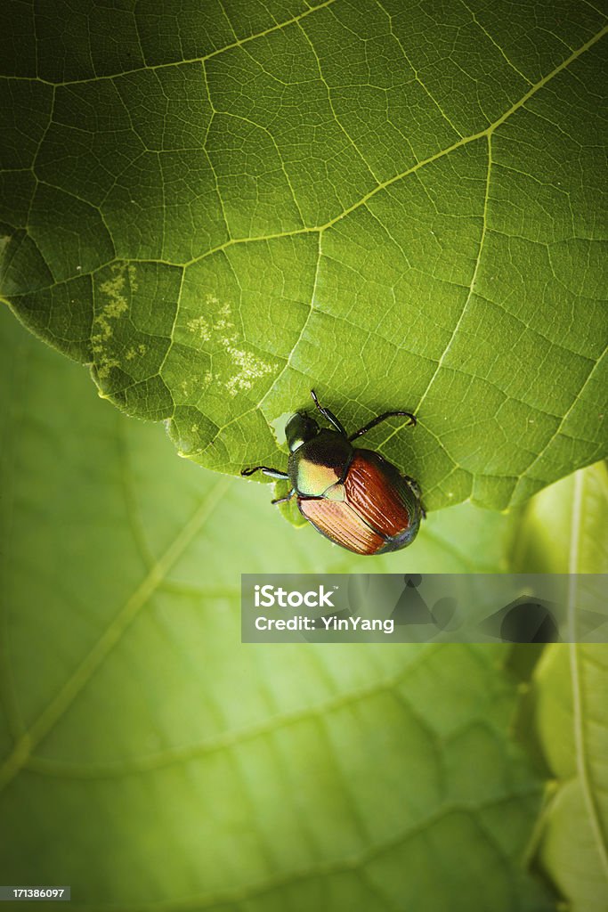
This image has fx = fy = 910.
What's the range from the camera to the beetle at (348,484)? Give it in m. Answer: The beetle at (348,484) lies at roughly 0.060 m from the camera.
